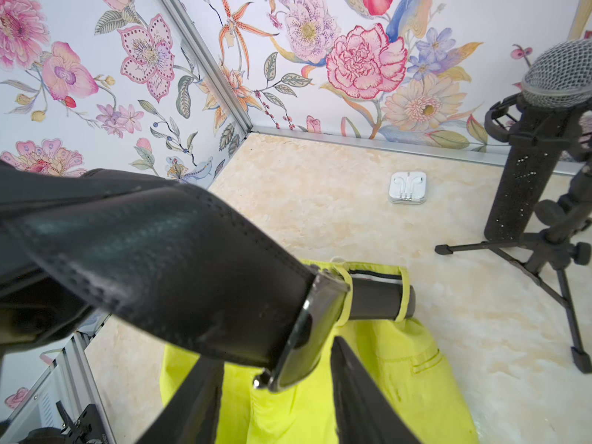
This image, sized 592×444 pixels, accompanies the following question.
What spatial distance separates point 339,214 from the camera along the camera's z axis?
1.636 feet

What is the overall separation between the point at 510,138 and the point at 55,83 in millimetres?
749

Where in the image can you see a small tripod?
(558, 250)

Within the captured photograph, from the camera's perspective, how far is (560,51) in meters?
0.220

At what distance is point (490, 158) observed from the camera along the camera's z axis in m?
0.444

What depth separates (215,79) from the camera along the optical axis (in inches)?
27.57

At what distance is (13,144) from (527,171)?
2.690 feet

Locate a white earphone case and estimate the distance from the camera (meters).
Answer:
(408, 187), 0.455 meters

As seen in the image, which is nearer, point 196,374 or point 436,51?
point 196,374

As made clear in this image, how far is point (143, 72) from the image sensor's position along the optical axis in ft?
1.875

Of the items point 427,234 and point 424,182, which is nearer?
point 427,234

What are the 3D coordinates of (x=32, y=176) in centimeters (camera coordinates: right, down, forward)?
(-7.5, -1.2, 6.4)

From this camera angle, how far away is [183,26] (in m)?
0.590

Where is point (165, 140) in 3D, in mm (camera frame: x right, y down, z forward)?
(-368, -213, 661)

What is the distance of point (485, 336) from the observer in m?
0.331

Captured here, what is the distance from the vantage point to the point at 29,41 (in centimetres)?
41.3

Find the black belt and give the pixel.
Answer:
[179, 269]

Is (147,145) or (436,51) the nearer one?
(436,51)

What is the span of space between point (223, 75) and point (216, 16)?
0.556 feet

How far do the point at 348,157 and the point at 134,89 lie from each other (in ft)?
1.771
